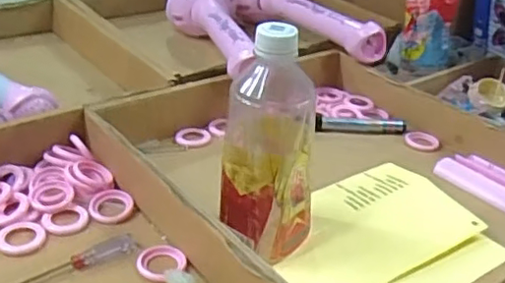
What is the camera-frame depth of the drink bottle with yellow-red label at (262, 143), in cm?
48.4
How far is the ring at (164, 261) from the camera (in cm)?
48.2
